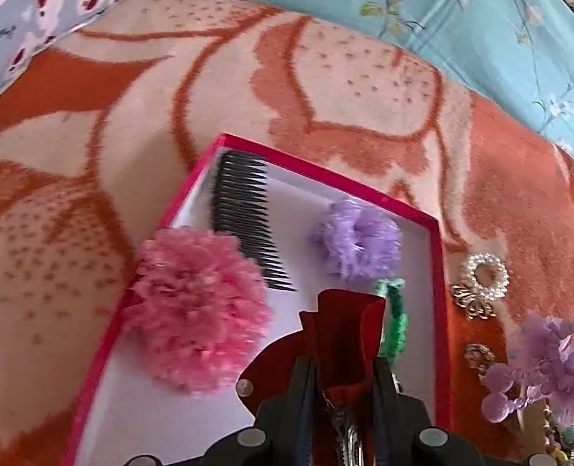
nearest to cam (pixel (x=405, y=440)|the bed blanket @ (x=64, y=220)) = Pixel (x=405, y=440)
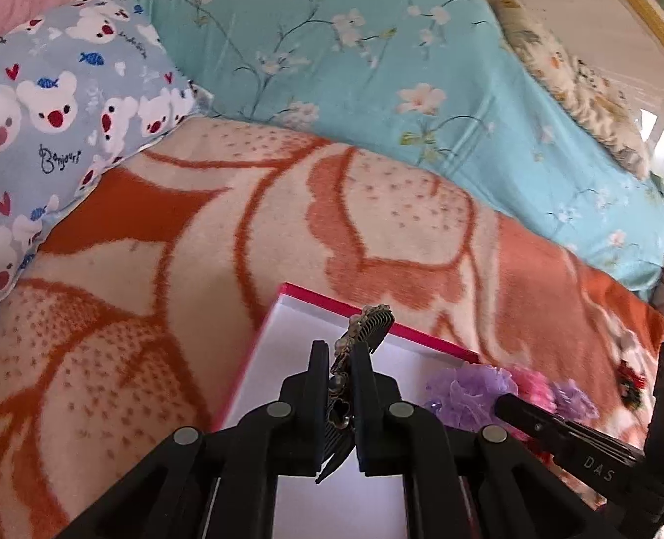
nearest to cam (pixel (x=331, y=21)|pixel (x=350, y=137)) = Pixel (x=331, y=21)
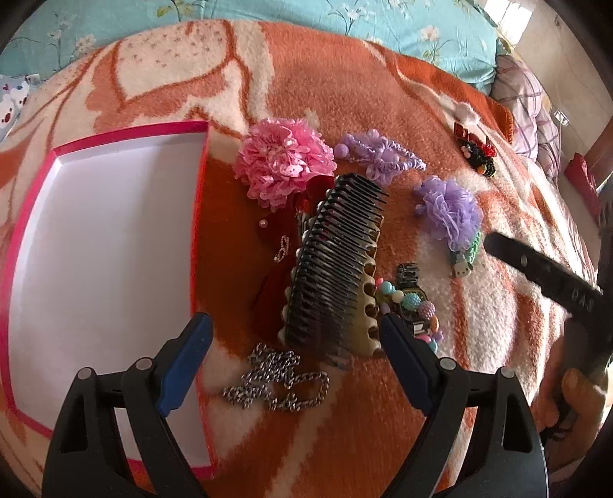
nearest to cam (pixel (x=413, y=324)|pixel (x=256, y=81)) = Pixel (x=413, y=324)
